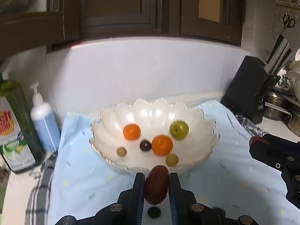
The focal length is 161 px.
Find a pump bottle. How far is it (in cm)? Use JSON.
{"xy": [44, 121], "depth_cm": 30.3}
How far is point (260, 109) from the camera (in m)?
0.478
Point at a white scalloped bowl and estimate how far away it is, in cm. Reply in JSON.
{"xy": [111, 126], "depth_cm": 40.0}
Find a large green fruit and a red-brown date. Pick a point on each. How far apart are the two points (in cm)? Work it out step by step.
Large green fruit: pixel (179, 129), depth ≈ 38.3 cm
Red-brown date: pixel (156, 185), depth ≈ 11.4 cm
Difference across the image ≈ 7.6 cm
Depth difference = 38.3 - 11.4 = 26.9 cm
Straight-line distance = √(difference across the image² + depth difference²) = √(7.6² + 26.9²) = 28.0 cm
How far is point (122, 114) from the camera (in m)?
0.432
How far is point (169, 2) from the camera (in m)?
0.390
